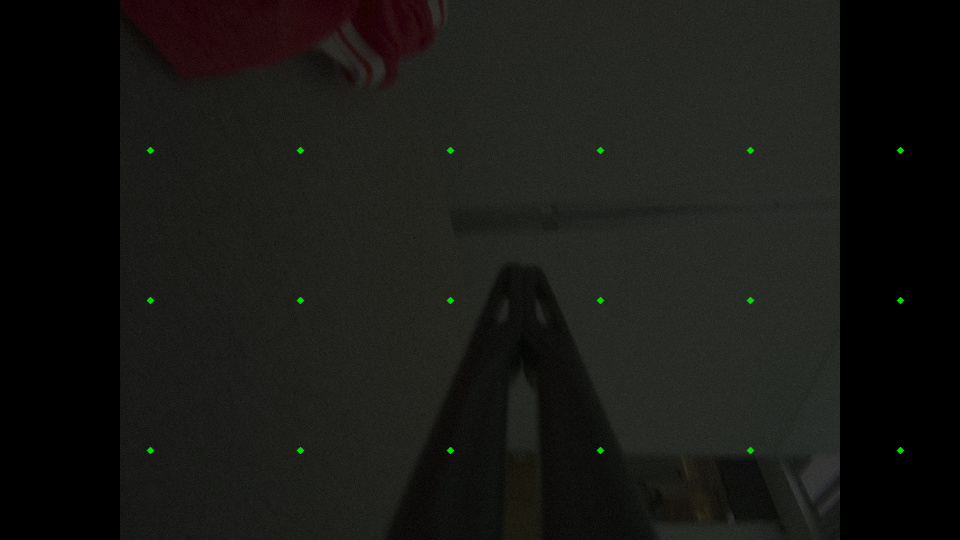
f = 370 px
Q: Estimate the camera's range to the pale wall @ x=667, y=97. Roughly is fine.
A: 58 cm.
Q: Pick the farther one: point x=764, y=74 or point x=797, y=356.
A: Point x=797, y=356.
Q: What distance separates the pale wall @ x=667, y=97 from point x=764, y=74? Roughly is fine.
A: 15 cm.
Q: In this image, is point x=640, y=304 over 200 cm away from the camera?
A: No.
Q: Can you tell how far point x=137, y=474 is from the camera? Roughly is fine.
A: 11 cm.
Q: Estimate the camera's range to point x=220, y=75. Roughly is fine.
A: 13 cm.
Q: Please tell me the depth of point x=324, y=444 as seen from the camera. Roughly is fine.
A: 18 cm.
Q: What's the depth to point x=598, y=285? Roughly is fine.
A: 86 cm.
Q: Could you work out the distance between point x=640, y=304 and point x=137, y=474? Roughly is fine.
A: 90 cm.
